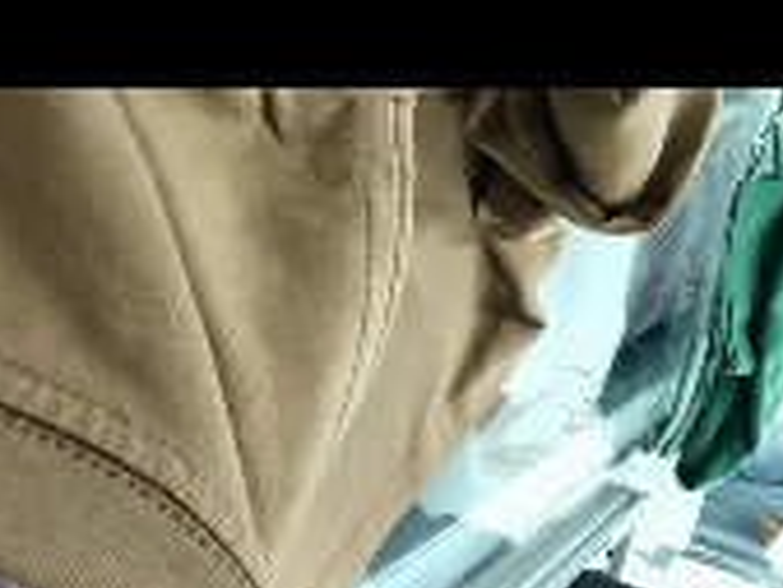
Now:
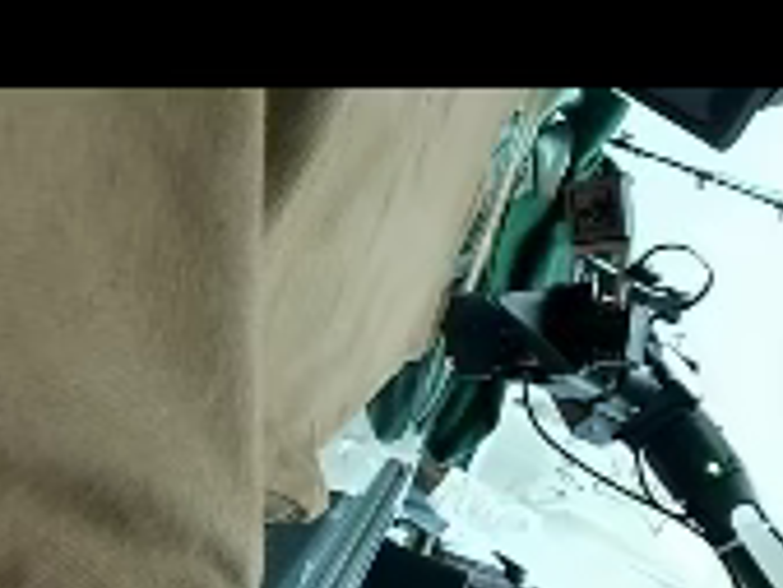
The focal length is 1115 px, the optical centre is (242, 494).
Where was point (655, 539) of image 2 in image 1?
out of view
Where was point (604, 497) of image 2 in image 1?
out of view
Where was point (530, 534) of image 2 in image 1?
out of view
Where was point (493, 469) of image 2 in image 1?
out of view
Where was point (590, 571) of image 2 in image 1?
out of view
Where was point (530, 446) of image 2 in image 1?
out of view
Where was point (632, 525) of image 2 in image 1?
out of view
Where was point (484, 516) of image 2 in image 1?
out of view
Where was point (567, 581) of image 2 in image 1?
out of view
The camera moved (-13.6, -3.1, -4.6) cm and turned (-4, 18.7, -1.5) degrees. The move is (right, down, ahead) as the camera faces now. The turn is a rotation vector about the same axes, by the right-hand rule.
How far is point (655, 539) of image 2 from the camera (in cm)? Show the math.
Match in image 1: out of view, so can't triangulate
Estimated depth ≈ 229.6 cm
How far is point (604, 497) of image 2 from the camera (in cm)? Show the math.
Match in image 1: out of view, so can't triangulate
Estimated depth ≈ 231.7 cm
